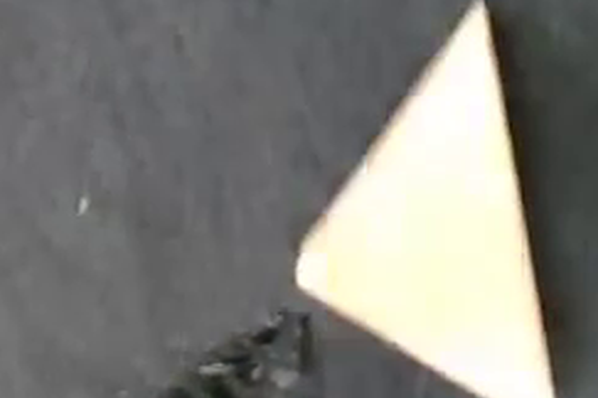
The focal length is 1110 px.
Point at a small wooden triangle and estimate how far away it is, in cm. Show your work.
Pixel: (444, 241)
Opposite edges: (299, 259), (525, 220)
Size in pixels = √((525 − 299)² + (259 − 220)²) = 229 px
True size ≈ 2.5 cm
Depth = focal length × true size ÷ size in pixels = 1110 × 2.5 ÷ 229 = 12.1 cm
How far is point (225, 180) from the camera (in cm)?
12.0
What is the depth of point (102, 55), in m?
0.114
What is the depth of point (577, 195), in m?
0.120
